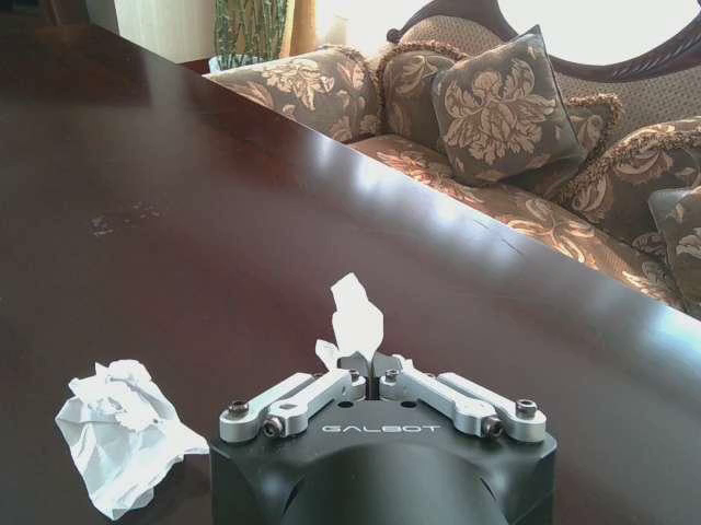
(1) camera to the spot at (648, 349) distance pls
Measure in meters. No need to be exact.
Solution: 0.28 meters
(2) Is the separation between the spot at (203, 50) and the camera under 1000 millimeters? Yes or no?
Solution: no
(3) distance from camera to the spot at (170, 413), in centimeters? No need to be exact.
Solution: 19 centimeters
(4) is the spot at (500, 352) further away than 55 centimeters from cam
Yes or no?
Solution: no
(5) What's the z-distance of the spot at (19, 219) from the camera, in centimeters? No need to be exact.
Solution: 28 centimeters
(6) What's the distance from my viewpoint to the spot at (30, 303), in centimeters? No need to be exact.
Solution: 23 centimeters
